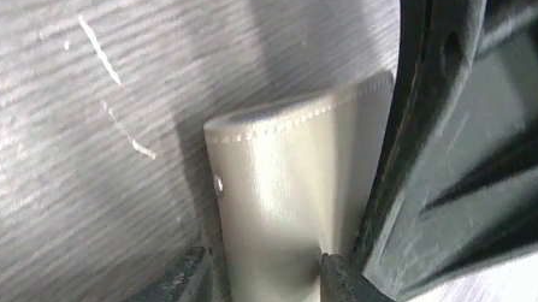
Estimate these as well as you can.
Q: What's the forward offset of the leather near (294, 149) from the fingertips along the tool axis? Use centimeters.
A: 1.5 centimeters
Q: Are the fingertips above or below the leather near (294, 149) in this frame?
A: below
